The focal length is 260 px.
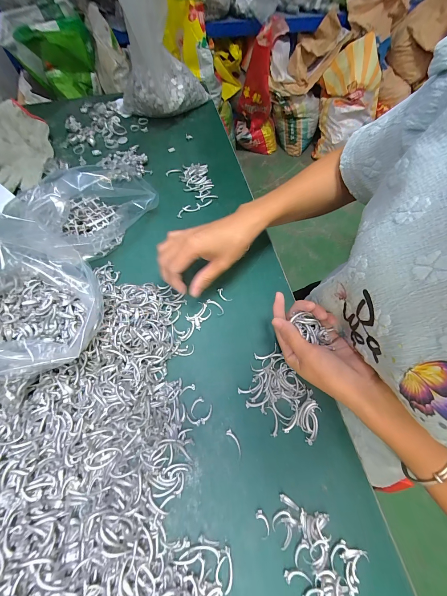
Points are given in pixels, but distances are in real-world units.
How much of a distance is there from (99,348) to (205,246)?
17.8 centimetres

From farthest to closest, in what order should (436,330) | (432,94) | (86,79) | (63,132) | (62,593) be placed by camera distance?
1. (86,79)
2. (63,132)
3. (62,593)
4. (432,94)
5. (436,330)

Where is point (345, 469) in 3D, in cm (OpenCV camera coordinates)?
(13.3, 18.1, 27.4)

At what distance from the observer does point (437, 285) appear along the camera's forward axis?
15.9 centimetres

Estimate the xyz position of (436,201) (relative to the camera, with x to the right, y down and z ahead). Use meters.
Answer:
(0.150, -0.068, 0.162)

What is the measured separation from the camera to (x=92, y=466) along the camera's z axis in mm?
281

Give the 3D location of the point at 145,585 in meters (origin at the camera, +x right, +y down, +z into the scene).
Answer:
(-0.064, 0.249, 0.248)

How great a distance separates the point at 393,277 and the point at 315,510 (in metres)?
0.244

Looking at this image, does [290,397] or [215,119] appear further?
[215,119]

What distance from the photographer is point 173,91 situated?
0.500 m

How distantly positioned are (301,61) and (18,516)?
1.959m

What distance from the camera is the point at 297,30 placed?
131.8 cm

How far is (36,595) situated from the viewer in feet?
0.787

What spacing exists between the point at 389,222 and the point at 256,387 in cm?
22.7

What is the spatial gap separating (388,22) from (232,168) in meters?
1.709

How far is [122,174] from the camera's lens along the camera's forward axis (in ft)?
1.547

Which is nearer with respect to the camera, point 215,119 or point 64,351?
point 64,351

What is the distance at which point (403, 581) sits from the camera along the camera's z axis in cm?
23.3

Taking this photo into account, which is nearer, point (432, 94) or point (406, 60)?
point (432, 94)

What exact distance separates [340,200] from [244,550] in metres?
0.433

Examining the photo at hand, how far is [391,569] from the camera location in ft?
0.776

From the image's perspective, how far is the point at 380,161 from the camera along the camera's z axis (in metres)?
0.259

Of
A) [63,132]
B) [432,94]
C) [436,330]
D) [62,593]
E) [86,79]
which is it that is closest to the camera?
[436,330]
